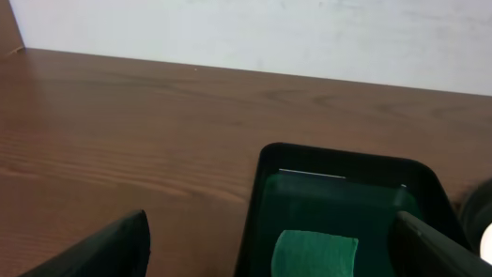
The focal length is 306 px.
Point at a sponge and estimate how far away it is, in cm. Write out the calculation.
Location: (314, 254)
Edge pixels: (272, 258), (354, 258)
Span in the image = 354 - 272 = 82 px
Real span ≈ 6.4 cm
Distance = focal length × real span / span in the image = 306 × 6.4 / 82 = 23.9 cm
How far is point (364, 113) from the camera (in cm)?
49.7
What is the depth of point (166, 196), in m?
0.316
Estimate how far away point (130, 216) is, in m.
0.084
